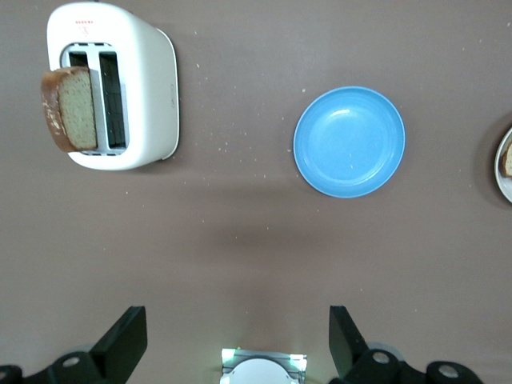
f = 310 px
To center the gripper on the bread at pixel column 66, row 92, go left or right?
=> Left!
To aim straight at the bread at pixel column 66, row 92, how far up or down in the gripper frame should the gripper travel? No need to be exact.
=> Target offset 17 centimeters up.
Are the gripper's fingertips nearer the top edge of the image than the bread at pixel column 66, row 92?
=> No.
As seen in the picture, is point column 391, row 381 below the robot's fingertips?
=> Yes.
